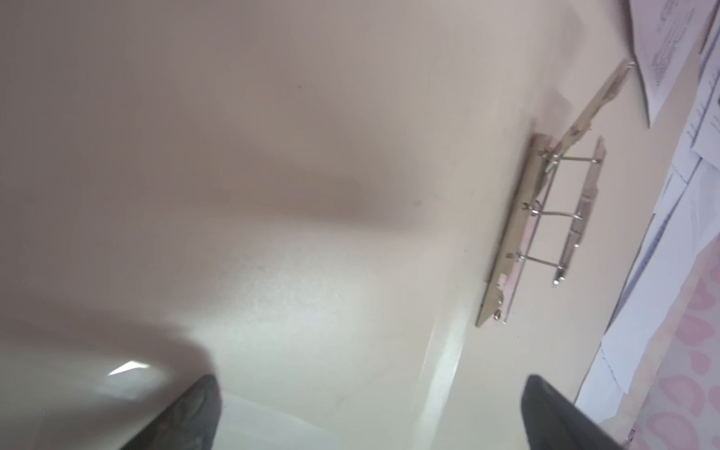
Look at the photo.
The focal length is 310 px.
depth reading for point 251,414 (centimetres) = 11.4
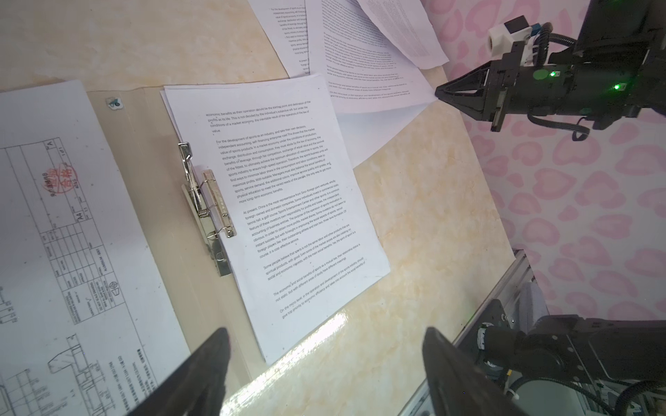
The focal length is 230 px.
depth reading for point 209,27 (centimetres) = 30.3
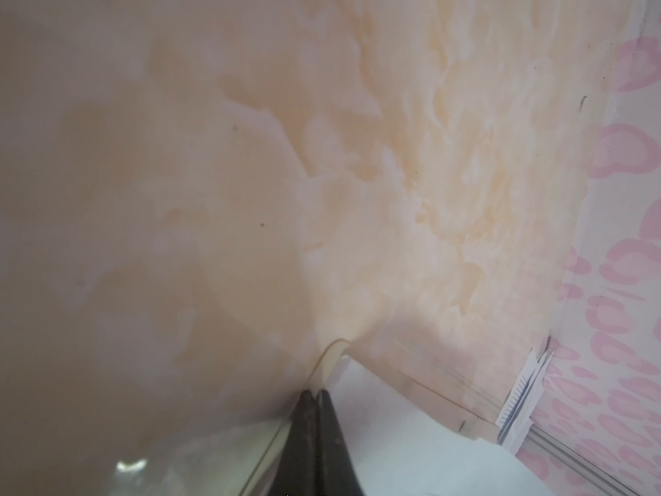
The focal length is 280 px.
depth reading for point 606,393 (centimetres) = 54.3
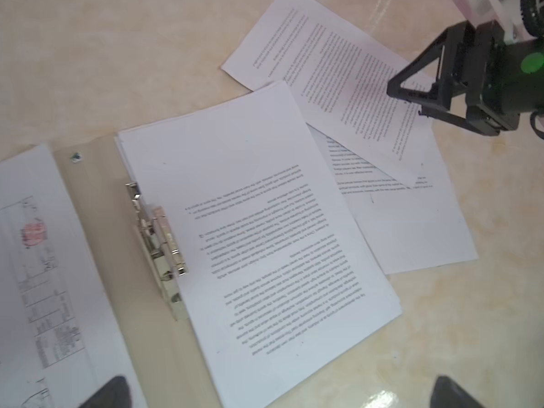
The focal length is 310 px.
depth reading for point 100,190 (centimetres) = 32.4
